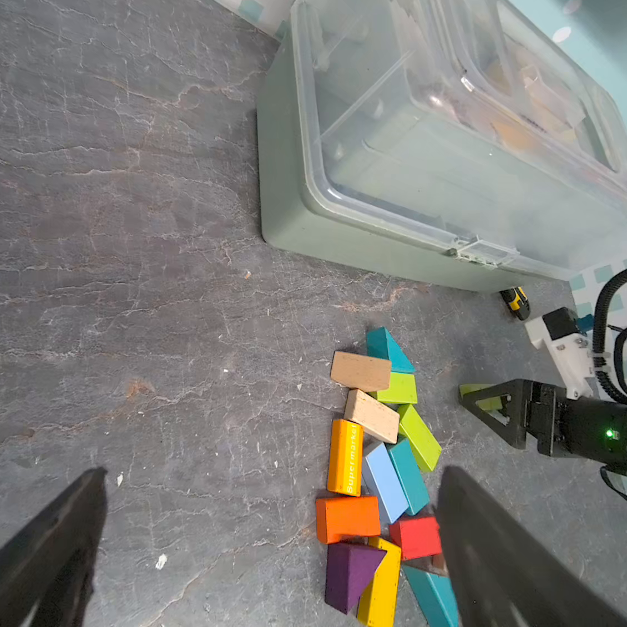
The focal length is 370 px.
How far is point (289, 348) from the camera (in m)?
0.364
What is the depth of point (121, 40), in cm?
37.7
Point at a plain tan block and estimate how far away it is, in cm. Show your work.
Location: (364, 373)
Edge pixels: (332, 367), (390, 378)
Size in pixels = √((390 − 332)² + (378 − 367)²) = 59 px
True size ≈ 5.7 cm
Distance from the camera = focal length × true size ÷ size in pixels = 370 × 5.7 ÷ 59 = 35.7 cm
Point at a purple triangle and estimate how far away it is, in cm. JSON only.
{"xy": [353, 561], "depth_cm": 29.7}
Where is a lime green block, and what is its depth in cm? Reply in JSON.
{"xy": [413, 426], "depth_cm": 39.4}
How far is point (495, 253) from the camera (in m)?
0.389
